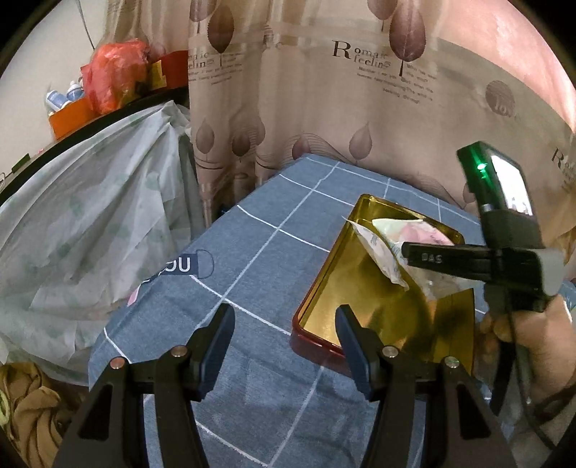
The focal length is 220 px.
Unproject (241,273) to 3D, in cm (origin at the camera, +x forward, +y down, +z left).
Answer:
(25.8, 3.0, 5.1)

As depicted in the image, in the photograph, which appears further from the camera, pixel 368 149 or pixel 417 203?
pixel 368 149

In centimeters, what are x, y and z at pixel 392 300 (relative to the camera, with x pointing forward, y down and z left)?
(23.3, 6.2, -12.7)

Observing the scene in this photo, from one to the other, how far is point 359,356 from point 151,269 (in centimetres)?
66.3

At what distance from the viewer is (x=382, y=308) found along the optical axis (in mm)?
227

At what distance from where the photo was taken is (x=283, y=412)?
152 millimetres

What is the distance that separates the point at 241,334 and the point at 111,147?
0.571 m

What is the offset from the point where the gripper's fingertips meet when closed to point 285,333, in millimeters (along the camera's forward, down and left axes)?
(77, 50, -1)

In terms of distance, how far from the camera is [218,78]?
15.36 inches

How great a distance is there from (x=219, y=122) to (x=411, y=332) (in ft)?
1.935

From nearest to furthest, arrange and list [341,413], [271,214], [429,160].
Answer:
1. [341,413]
2. [271,214]
3. [429,160]

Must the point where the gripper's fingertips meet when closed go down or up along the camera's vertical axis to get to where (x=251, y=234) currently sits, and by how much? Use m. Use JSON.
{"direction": "up", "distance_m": 0.054}

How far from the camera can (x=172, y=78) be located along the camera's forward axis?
45.6cm

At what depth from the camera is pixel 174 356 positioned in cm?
6.9

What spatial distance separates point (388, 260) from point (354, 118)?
0.364 meters

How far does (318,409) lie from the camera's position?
15.3 centimetres

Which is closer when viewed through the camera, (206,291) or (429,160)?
(206,291)

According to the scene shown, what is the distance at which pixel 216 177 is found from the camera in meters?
0.598

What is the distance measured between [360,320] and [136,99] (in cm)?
73.6

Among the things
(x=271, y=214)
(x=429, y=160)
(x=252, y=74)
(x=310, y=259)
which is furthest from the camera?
(x=252, y=74)

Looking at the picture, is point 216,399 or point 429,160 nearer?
point 216,399

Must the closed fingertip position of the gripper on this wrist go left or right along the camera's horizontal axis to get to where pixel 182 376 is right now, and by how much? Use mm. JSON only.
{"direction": "left", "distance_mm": 36}

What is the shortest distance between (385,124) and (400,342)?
1.389ft

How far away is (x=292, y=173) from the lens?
42.5cm

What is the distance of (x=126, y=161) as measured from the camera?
45.1 cm

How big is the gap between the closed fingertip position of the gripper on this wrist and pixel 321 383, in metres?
0.102

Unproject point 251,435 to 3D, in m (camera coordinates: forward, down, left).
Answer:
(0.135, 0.157, 0.028)
